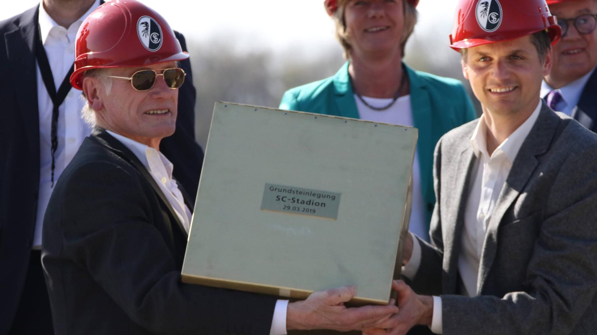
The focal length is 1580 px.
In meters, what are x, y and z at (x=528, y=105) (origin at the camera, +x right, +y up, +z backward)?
(0.93, 0.25, -6.38)

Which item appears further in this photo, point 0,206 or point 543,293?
point 0,206

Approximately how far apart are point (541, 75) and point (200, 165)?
241 centimetres

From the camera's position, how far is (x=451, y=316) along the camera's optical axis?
6070 mm

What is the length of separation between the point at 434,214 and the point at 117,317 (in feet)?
6.71

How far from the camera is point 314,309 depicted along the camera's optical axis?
5.42m

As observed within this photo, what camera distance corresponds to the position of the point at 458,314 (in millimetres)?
6059

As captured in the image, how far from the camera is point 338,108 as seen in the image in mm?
8805

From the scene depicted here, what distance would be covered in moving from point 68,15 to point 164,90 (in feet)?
6.87

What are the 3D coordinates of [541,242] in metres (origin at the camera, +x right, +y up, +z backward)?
(0.92, -0.28, -6.02)

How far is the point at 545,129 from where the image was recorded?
625cm

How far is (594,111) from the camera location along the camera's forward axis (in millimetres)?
8055

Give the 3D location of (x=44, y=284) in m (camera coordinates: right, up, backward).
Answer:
(-1.27, -0.58, -7.87)

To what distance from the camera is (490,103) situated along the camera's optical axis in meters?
6.46

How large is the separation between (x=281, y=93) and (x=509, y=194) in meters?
46.6

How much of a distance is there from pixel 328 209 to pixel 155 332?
0.75 meters

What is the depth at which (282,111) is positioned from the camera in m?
5.68

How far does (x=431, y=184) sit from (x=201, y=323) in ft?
9.39

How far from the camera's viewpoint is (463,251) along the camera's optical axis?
265 inches

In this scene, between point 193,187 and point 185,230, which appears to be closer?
point 185,230

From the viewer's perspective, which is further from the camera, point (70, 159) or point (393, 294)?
point (70, 159)
